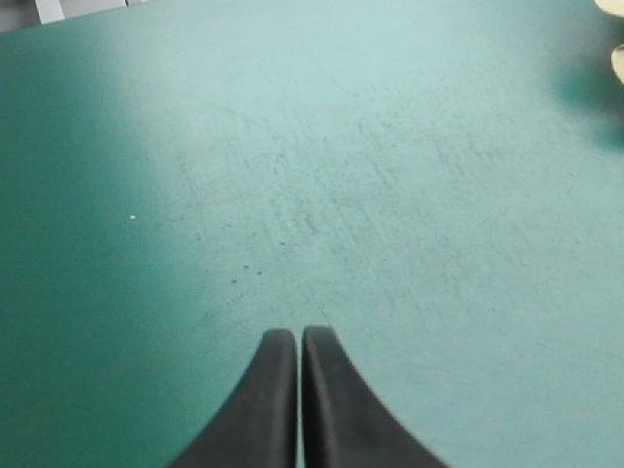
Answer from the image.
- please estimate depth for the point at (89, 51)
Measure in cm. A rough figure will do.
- 60cm
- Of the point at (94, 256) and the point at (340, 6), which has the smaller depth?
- the point at (94, 256)
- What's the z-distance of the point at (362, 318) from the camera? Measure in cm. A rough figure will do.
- 35cm
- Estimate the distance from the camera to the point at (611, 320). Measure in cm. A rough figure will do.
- 34cm
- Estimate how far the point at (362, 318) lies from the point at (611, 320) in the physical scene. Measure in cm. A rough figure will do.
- 14cm
